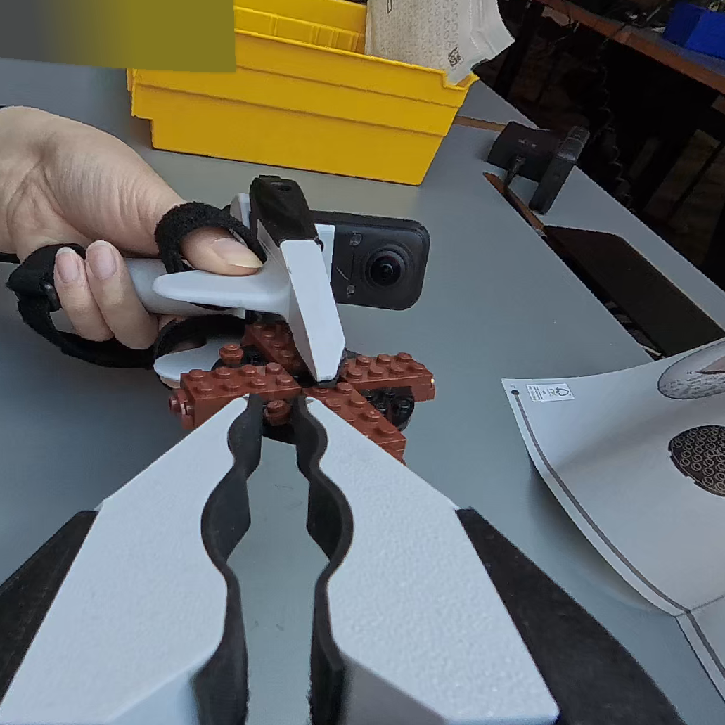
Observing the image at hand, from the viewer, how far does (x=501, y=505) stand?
303mm

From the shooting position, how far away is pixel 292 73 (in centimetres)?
50.6

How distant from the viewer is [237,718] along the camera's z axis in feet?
0.564

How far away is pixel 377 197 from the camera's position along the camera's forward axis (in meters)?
0.572

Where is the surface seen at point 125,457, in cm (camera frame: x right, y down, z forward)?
(-11.4, 4.7, 25.0)

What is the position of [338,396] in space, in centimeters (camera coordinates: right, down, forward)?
(-0.9, 1.2, 16.5)

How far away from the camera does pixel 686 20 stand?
7.538 ft

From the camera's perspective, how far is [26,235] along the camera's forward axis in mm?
242

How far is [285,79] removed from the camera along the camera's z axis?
50.7 centimetres

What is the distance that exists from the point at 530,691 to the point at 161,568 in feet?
0.170

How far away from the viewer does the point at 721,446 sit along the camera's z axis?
10.72 inches

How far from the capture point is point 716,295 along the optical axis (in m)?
0.621

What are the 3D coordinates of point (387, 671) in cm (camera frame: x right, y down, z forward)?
(0.3, 3.8, 6.5)
